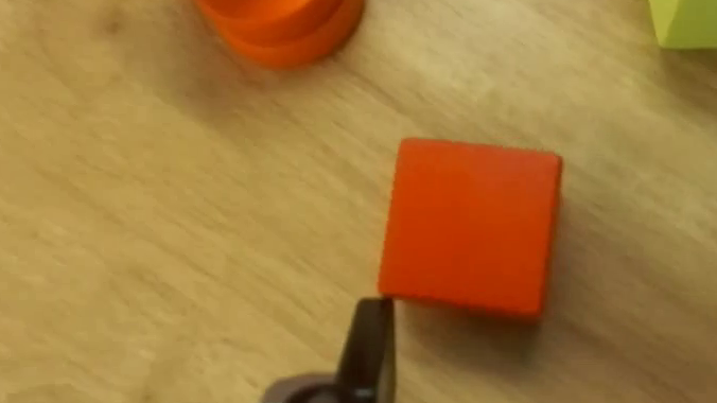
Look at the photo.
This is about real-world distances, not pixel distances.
Going straight from point <361, 128> to point <204, 179> covers 4.0 cm.
Seen from the camera, point <84, 209> lies at a depth of 20.2 cm.
From the viewpoint of this photo, point <249, 268> is 18.8 cm away.
